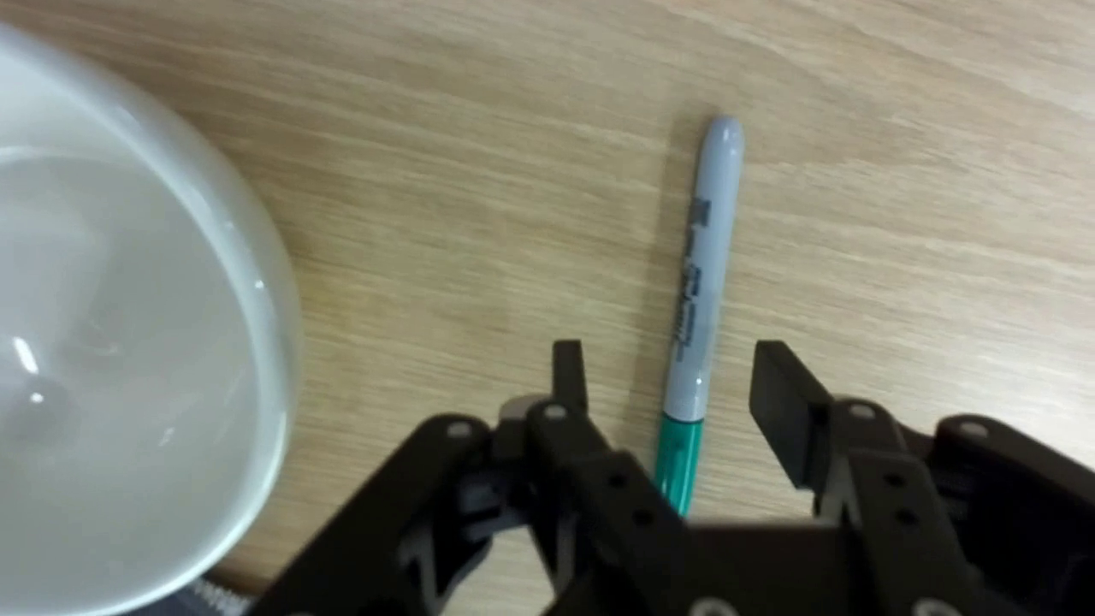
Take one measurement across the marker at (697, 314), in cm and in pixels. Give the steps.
True span ≈ 1.2 cm
Edge pixels: (676, 311), (719, 318)
Span in the image = √((719 − 676)² + (318 − 311)²) = 44 px
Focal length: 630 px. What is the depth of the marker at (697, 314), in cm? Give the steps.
Depth = focal length × true span ÷ span in the image = 630 × 1.2 ÷ 44 = 17.2 cm
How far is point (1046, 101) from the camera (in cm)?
16.6
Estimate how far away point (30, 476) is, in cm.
16.5
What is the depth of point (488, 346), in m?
0.186
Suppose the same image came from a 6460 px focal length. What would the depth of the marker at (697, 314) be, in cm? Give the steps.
Depth = focal length × true span ÷ span in the image = 6460 × 1.2 ÷ 44 = 176.2 cm
